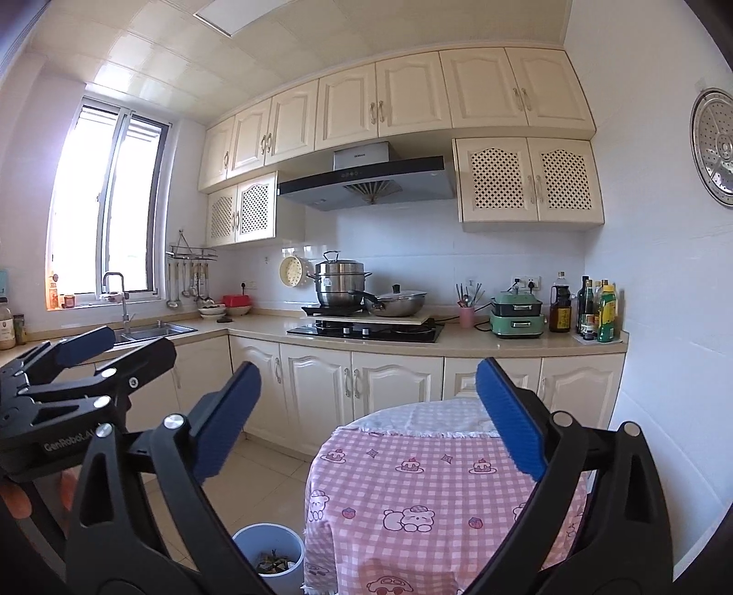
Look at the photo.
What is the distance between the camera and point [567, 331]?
112.0 cm
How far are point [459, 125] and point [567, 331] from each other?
112.8 cm
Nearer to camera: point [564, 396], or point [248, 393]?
point [248, 393]
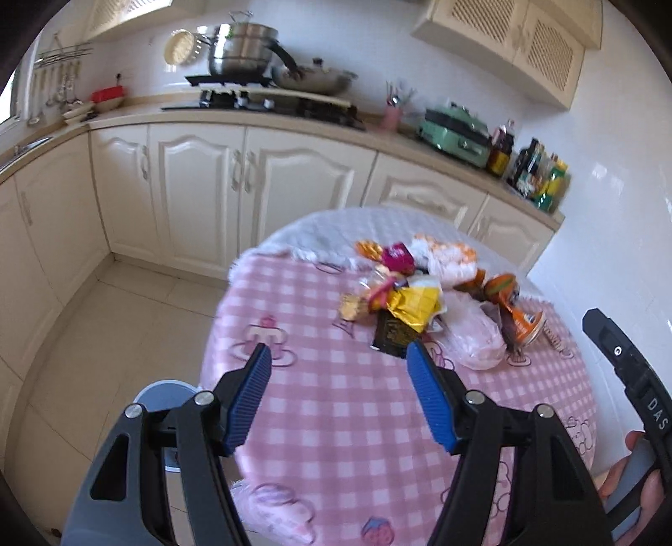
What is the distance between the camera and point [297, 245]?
32.2 cm
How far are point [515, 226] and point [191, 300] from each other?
140.8 cm
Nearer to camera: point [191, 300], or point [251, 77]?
point [251, 77]
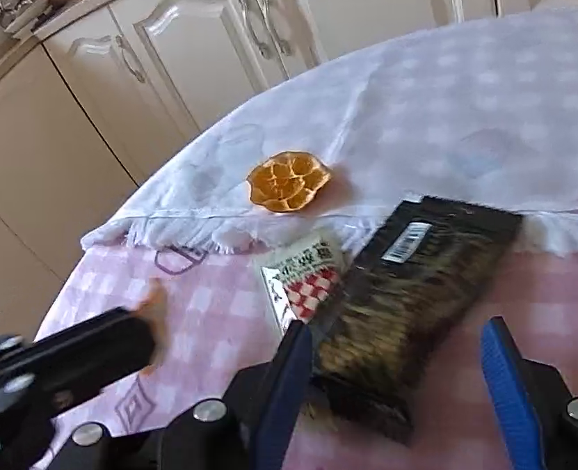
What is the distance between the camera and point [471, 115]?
19.8 cm
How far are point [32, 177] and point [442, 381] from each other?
135.2 cm
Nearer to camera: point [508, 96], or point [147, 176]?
point [508, 96]
